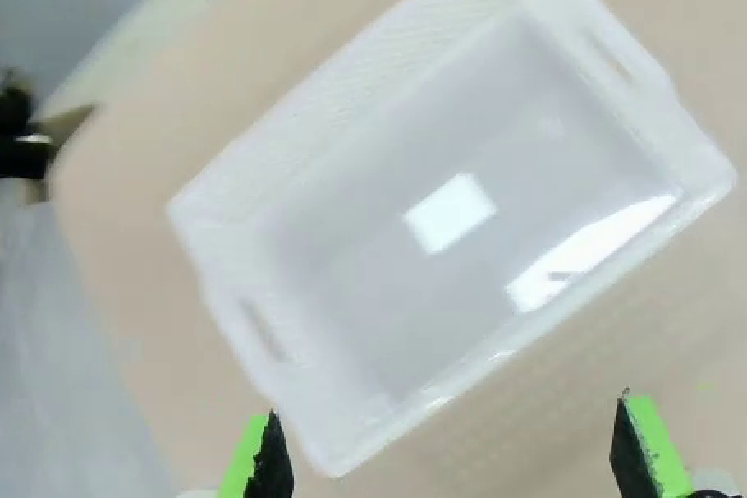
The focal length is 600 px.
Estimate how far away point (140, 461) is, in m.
1.45
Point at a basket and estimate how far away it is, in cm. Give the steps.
Location: (403, 17)
Opposite edges: (334, 56), (539, 335)
Size in the image = sqrt((539 - 334)^2 + (335 - 56)^2) = 346 px
Real size ≈ 21.4 cm
Depth = focal length * real size / size in the image = 600 * 21.4 / 346 = 37.1 cm
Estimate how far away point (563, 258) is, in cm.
38.6
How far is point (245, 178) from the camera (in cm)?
39.8
